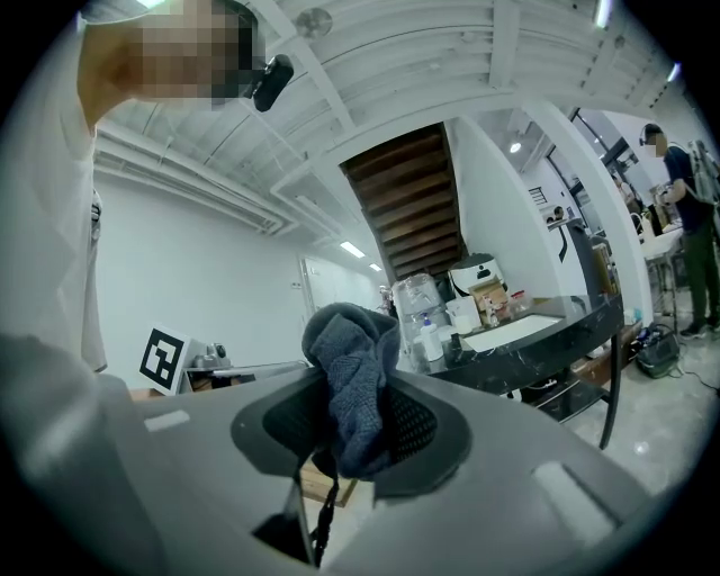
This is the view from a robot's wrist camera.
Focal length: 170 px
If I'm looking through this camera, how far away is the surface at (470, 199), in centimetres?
Roughly 180.2 cm.

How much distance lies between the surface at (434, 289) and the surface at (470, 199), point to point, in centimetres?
Approximately 125.9 cm.

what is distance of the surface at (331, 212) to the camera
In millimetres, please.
Estimated at 2700 mm.

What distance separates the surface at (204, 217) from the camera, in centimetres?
Roughly 140.0 cm.

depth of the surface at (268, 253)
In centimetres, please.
About 217.0 cm from the camera.

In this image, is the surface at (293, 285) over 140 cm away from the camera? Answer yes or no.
yes

